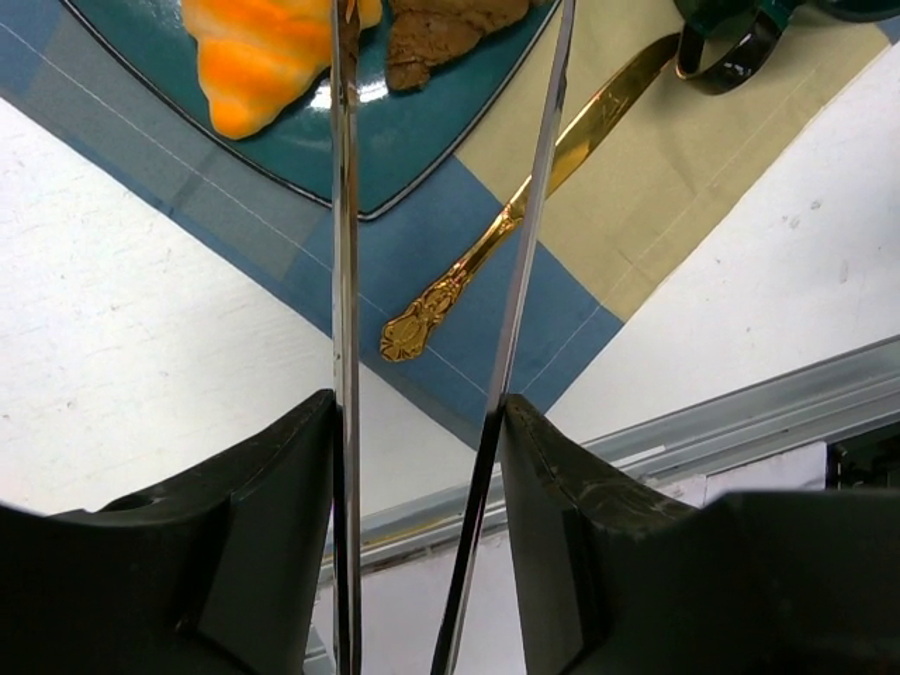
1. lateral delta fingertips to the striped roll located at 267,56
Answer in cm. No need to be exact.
It comes to 6 cm to the left.
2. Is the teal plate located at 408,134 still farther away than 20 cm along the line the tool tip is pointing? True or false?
False
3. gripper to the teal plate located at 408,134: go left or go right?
From what I can see, left.
